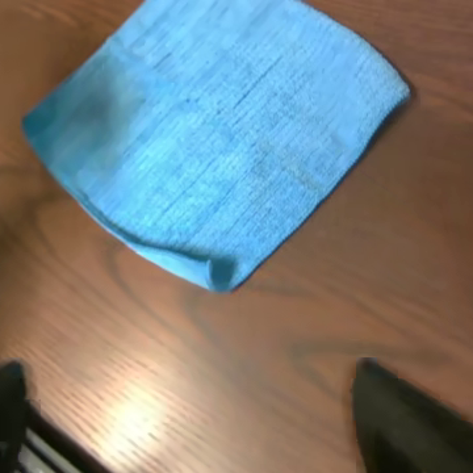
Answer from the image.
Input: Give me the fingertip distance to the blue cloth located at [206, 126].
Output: approximately 34.3 cm
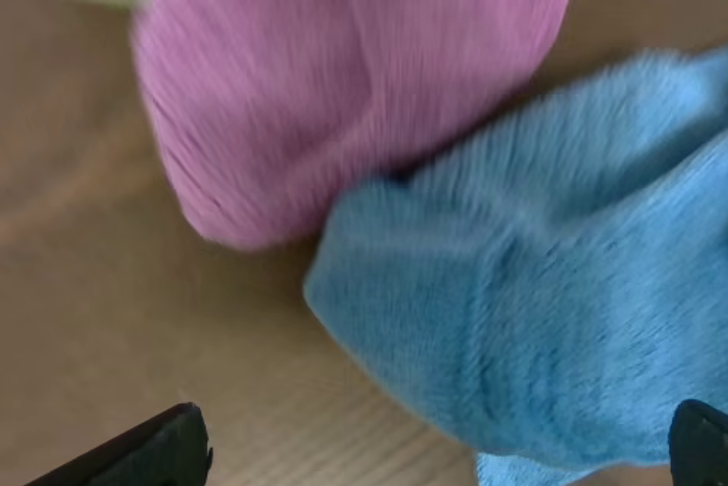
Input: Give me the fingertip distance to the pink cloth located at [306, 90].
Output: approximately 12.1 cm
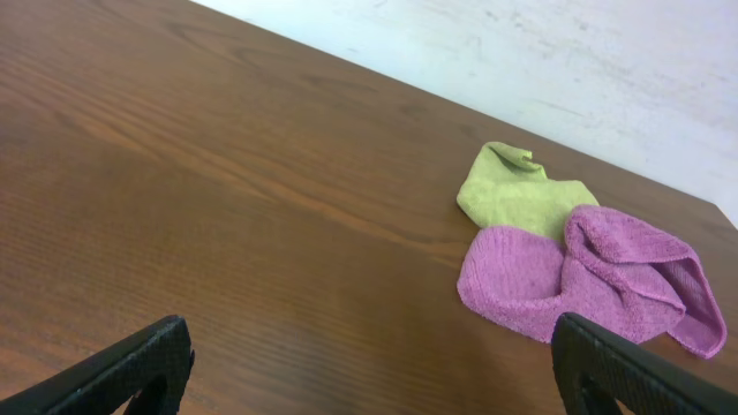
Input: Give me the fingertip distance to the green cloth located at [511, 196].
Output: approximately 33.1 cm
